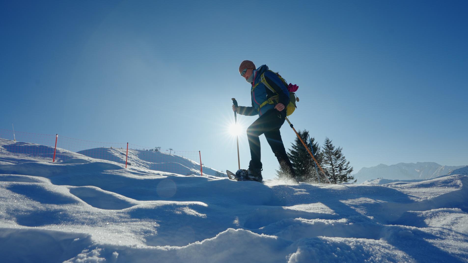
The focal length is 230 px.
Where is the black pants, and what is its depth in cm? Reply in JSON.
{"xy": [271, 136], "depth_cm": 323.9}
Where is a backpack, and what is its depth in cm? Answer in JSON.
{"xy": [276, 97], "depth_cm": 307.7}
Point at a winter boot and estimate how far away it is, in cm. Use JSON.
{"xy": [249, 175], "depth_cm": 301.7}
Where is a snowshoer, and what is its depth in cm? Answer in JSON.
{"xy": [265, 117], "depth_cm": 307.7}
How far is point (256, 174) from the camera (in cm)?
302.5
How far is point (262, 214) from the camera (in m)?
1.616
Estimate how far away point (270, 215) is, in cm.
160.2
